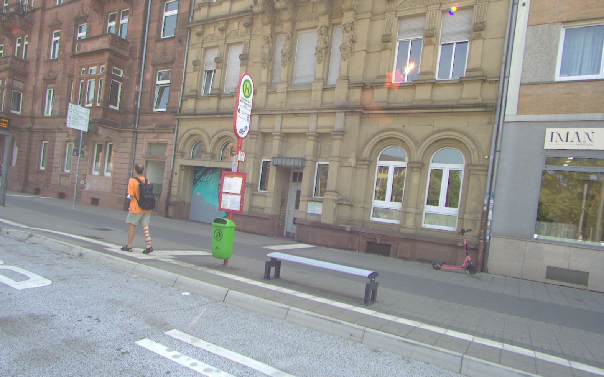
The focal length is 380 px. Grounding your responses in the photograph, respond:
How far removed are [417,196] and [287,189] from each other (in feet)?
17.5

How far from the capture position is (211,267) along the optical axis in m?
6.87

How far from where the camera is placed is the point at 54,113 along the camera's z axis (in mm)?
23828

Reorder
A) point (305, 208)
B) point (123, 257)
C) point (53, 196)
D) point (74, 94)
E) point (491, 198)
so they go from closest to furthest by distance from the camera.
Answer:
point (123, 257) < point (491, 198) < point (305, 208) < point (74, 94) < point (53, 196)

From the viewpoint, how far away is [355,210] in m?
13.5

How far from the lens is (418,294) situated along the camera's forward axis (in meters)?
7.14

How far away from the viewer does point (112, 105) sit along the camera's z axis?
23144 millimetres

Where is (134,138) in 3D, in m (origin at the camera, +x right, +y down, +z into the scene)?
(-8.74, -2.54, 19.52)

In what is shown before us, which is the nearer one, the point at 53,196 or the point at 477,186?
the point at 477,186

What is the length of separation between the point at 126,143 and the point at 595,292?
19.9 metres

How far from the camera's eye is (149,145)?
763 inches

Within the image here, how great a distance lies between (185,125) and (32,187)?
1423 cm

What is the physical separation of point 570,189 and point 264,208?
12015mm

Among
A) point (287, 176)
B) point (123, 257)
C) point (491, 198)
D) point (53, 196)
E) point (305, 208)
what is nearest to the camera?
point (123, 257)

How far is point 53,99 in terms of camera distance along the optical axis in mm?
24543

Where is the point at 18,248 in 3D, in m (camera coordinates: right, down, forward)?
(-5.49, 1.12, 6.99)

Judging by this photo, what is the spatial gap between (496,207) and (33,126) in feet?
91.2

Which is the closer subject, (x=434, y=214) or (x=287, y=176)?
(x=434, y=214)

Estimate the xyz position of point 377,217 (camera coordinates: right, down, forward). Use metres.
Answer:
(2.64, 1.01, 13.51)

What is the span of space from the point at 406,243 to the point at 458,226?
1.67m

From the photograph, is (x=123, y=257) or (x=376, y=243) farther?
(x=376, y=243)

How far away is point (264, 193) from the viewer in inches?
591

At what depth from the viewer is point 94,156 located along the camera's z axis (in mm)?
21293
